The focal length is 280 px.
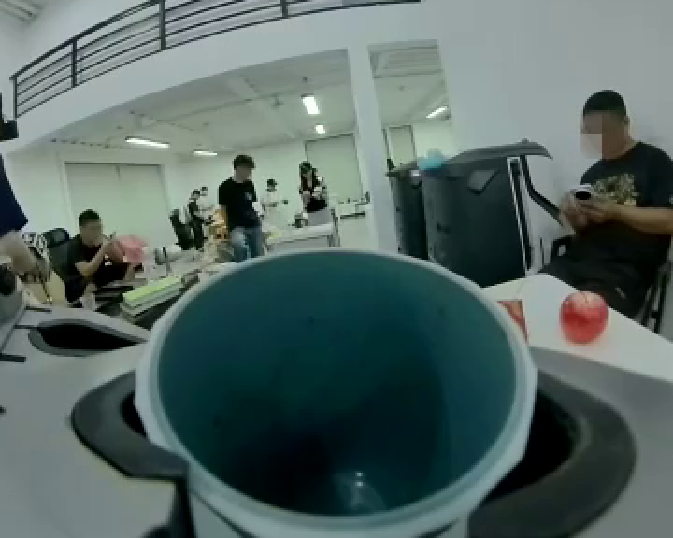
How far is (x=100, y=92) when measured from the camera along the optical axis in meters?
2.349

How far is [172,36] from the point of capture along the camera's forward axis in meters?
2.290

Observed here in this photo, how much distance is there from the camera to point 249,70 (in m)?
2.376

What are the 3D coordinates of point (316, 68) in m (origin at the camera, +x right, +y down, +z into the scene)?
(-0.257, -2.546, 3.018)

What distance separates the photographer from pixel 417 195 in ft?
6.615

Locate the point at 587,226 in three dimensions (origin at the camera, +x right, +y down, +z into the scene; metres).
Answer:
(1.038, -0.123, 0.936)

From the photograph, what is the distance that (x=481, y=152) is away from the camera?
45.87 inches

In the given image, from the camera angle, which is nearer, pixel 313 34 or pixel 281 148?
pixel 313 34

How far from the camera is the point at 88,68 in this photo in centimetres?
234.5

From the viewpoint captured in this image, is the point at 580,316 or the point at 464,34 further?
the point at 464,34

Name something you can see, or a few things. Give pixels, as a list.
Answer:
- cup [341,423]

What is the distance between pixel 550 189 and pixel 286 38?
2694mm

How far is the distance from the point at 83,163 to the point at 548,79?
683.8cm

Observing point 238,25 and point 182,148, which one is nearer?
point 238,25

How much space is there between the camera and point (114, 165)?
4.765m

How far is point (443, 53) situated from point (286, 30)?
1.610 meters

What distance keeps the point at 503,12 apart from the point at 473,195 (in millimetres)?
1312

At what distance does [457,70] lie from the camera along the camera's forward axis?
1995 mm
